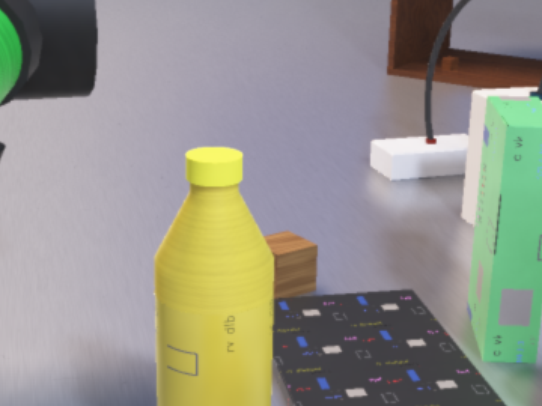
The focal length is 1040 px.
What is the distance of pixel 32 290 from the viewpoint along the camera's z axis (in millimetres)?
864

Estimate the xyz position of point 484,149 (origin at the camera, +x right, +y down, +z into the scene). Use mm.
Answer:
(162, -41, 788)

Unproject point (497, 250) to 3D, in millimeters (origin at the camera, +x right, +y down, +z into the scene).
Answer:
(160, 33, 726)

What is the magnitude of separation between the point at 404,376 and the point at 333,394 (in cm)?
5.6

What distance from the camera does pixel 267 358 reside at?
0.581 metres

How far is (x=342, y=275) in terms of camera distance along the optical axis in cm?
90.6

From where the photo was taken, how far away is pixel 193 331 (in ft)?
1.823

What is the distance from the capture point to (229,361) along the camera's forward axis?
22.12 inches

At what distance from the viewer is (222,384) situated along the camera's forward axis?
0.565m

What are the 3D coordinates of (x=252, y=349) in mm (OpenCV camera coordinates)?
(-10, 80, 567)

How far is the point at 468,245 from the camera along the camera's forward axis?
98.1cm

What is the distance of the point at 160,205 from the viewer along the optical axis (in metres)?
1.075

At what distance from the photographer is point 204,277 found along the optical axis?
0.545 metres
